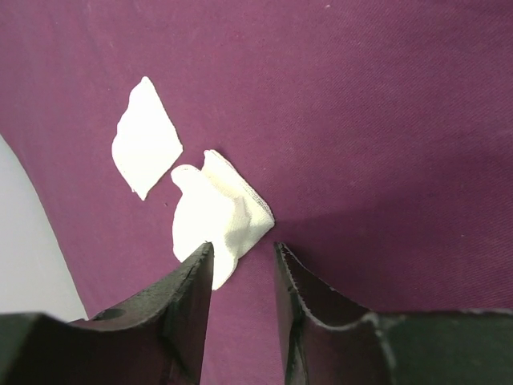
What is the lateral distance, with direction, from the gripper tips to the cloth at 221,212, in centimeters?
1.2 centimeters to the left, roughly.
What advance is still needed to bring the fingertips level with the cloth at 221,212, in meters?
Roughly 0.020 meters.
